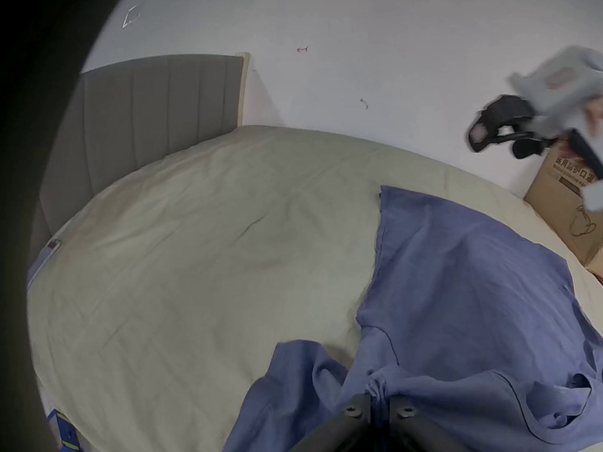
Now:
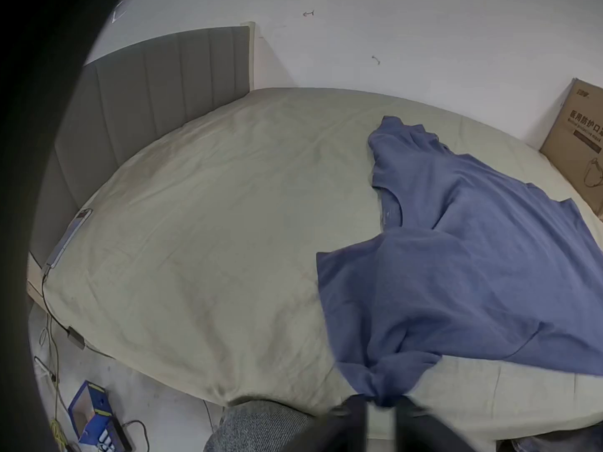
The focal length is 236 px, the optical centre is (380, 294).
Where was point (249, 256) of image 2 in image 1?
[194, 349]
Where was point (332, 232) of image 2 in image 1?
[289, 323]
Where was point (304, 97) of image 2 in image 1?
[287, 140]
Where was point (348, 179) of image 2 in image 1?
[316, 248]
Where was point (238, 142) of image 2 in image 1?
[207, 189]
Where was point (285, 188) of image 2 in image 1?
[244, 257]
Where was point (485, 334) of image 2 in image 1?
out of view
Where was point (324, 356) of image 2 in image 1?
out of view
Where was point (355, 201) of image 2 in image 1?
[321, 278]
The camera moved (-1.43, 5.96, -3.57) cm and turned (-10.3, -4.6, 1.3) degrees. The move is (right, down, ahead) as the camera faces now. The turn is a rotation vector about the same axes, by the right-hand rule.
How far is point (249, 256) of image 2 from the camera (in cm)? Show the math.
In image 1: (194, 349)
Lens distortion: too large to triangulate
Estimated depth ~ 21.5 cm
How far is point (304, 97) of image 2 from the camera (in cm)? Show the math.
In image 1: (287, 140)
Lens distortion: too large to triangulate
Estimated depth ~ 62.0 cm
